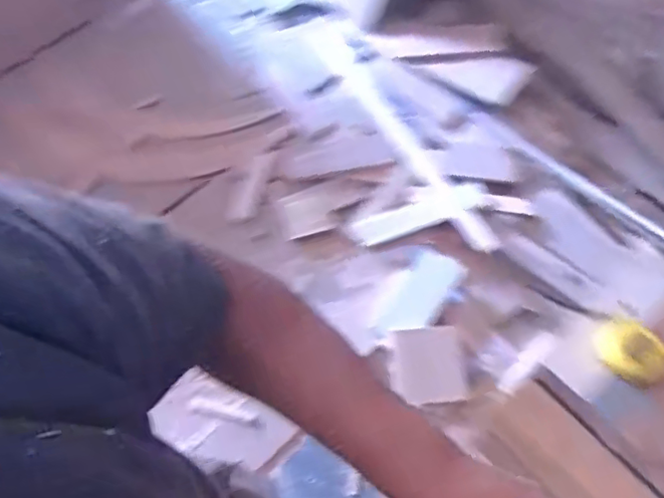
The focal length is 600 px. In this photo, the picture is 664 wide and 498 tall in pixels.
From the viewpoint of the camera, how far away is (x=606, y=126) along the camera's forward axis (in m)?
1.619

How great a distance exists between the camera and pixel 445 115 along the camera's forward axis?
1665 millimetres

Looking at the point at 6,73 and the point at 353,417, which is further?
the point at 6,73

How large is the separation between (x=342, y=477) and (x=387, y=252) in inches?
21.31

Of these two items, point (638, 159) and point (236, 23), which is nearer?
point (638, 159)

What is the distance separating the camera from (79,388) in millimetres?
318

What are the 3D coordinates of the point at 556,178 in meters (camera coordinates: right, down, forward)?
(0.584, -0.185, 1.537)

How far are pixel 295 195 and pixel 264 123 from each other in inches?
8.71

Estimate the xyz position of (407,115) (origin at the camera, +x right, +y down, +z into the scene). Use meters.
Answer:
(0.214, -0.377, 1.691)

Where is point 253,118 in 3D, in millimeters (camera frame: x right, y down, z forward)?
(-212, -353, 1643)

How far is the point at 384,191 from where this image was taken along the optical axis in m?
1.555

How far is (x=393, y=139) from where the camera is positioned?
5.493 feet

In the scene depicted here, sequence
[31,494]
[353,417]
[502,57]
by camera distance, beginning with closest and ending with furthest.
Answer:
[31,494], [353,417], [502,57]

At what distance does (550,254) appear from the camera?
1.444m

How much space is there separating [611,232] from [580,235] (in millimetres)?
77

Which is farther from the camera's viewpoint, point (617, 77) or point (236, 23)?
point (236, 23)

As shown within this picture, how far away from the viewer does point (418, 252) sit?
4.920 ft

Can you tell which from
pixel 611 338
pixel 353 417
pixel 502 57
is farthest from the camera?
pixel 502 57

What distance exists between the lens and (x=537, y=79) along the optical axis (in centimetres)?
165.3

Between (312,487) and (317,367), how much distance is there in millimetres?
1036

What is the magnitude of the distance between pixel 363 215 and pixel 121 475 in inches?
49.15

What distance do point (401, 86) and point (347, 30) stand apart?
23.0 centimetres

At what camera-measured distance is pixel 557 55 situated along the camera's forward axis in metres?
1.605
